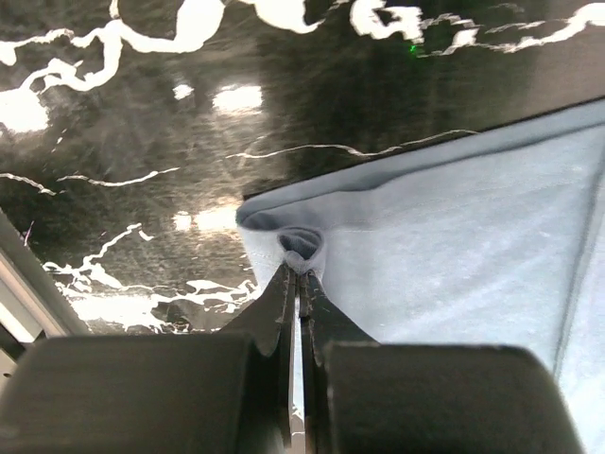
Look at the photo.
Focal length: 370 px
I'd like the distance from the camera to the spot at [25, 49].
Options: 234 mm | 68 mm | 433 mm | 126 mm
126 mm
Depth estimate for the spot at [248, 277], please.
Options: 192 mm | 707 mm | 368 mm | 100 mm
192 mm
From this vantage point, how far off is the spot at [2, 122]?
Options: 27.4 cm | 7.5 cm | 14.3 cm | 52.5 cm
14.3 cm
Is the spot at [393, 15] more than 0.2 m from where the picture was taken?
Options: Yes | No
No
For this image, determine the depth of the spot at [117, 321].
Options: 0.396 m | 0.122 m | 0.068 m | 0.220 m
0.220 m
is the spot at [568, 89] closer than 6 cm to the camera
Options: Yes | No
No
